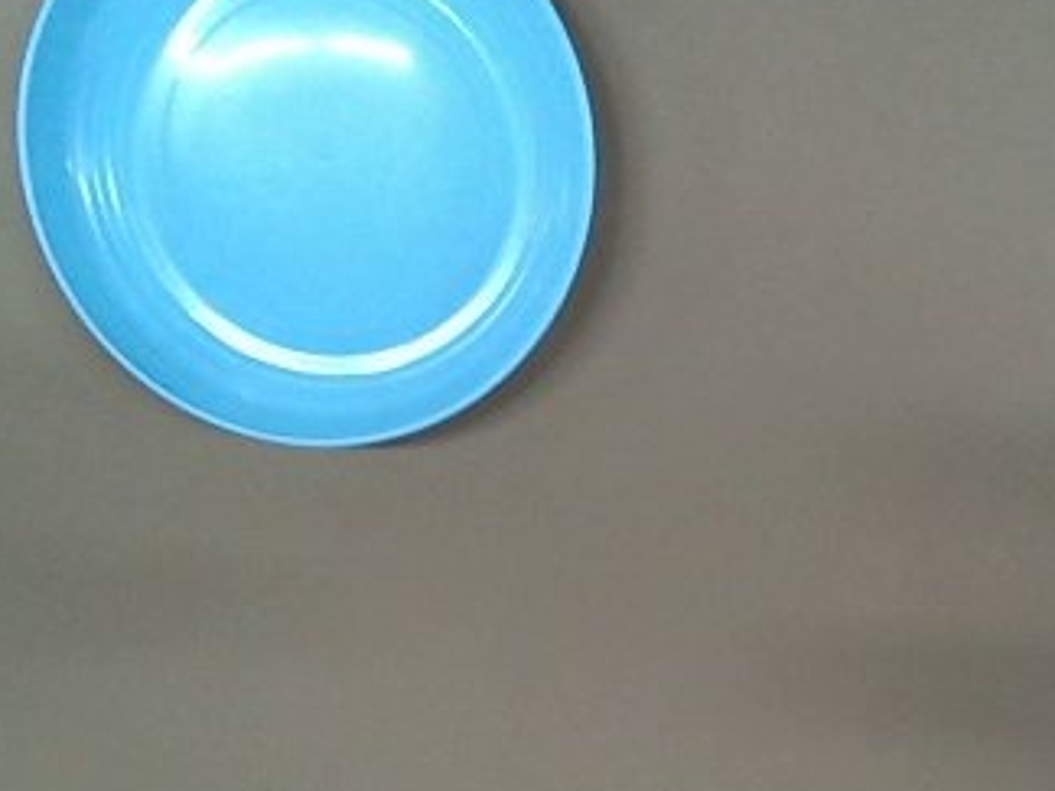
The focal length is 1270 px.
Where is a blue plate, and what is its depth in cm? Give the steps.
Position in the image: (307, 115)
Endpoints: (21, 146), (590, 146)
Size in the image = 590 - 21 = 569 px
True size ~ 19.8 cm
Distance from the camera = focal length * true size / size in the image = 1270 * 19.8 / 569 = 44.2 cm
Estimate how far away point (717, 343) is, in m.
0.46
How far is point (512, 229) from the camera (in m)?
0.45
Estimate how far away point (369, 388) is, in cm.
46.1
